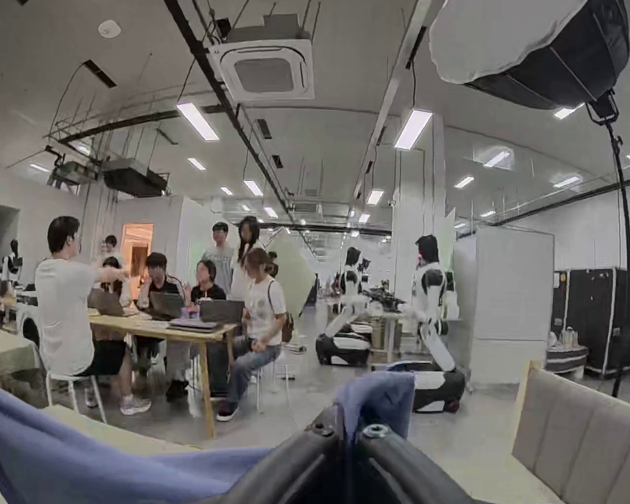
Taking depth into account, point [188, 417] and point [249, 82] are 3.3 m apart.
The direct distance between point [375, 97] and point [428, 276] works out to 4.6 m.
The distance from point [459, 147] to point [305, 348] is 5.8 m.
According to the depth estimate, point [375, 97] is 5.2 m from the camera.
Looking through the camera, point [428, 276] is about 2.1 m away.
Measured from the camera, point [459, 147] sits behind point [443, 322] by 3.8 m.
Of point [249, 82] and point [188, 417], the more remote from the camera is point [249, 82].
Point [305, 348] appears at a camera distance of 4.1 m.
